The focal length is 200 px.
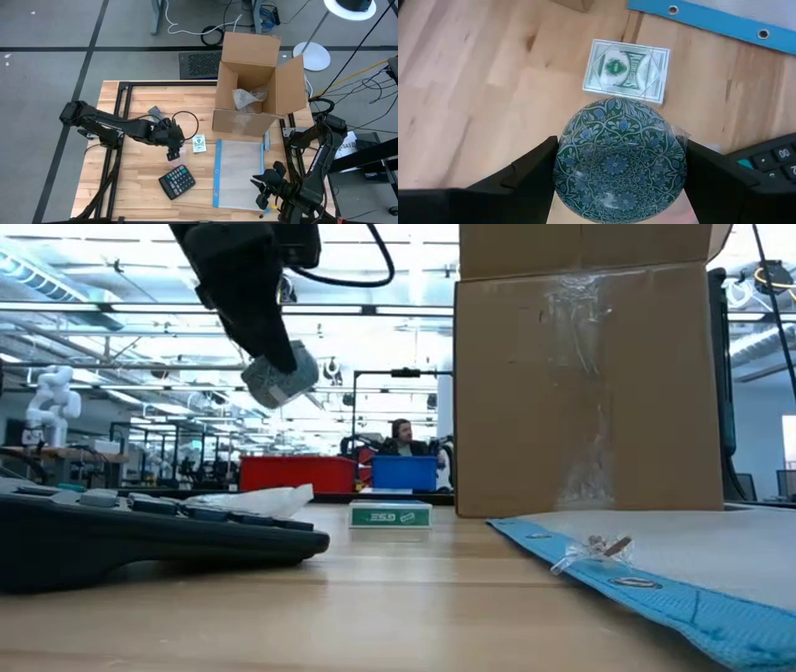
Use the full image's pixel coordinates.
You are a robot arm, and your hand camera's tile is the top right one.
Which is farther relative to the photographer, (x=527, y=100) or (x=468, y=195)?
(x=527, y=100)

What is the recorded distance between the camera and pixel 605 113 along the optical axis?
0.090 m

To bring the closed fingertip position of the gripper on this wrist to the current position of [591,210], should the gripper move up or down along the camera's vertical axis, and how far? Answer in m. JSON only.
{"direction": "down", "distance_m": 0.025}

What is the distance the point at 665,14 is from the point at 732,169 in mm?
240

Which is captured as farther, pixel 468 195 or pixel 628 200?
pixel 628 200

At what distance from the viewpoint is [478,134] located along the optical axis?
25.1 centimetres

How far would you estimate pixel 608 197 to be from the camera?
0.295 feet

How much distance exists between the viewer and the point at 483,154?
0.246 metres

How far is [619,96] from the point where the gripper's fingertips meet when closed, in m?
0.119

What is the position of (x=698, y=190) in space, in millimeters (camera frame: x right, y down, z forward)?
(40, 31, 81)

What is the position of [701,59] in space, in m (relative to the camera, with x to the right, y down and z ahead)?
(0.124, -0.065, 0.241)

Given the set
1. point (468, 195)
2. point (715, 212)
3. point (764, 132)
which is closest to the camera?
point (468, 195)

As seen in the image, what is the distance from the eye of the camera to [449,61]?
27.5 centimetres

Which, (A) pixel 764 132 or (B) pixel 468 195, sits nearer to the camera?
(B) pixel 468 195

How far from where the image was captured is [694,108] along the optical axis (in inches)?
9.11

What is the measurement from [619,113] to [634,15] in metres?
0.217

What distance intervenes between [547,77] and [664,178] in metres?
0.207

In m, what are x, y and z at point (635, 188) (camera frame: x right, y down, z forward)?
(0.016, 0.033, 0.089)

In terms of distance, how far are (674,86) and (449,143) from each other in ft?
0.943

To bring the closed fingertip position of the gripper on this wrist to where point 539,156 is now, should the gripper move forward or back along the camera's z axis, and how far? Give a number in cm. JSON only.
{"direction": "back", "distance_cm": 2.9}

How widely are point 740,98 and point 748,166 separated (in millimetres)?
76

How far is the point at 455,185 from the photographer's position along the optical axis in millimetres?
242

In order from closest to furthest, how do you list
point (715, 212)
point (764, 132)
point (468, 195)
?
point (468, 195), point (715, 212), point (764, 132)

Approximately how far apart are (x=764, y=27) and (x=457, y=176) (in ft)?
1.356

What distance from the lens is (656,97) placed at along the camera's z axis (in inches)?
8.69

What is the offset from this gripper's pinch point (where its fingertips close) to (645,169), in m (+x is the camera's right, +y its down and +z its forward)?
(0.010, 0.005, -0.023)

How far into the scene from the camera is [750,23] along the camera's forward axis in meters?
0.241
